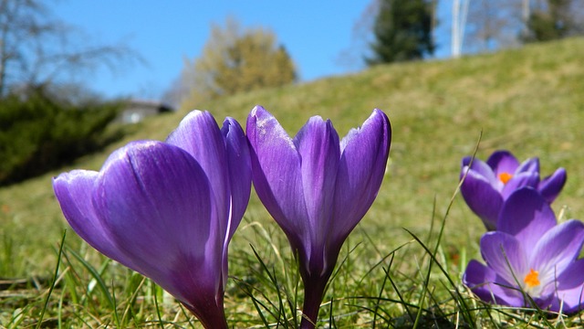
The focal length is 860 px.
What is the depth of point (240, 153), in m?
0.247
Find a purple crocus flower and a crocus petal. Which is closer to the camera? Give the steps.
Purple crocus flower: at (503, 183), depth ≈ 38.7 cm
Crocus petal: at (160, 215), depth ≈ 23.7 cm
Comparison: 23.7 < 38.7
Closer to the camera: crocus petal
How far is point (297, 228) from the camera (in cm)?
25.7
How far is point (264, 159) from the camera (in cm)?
25.4
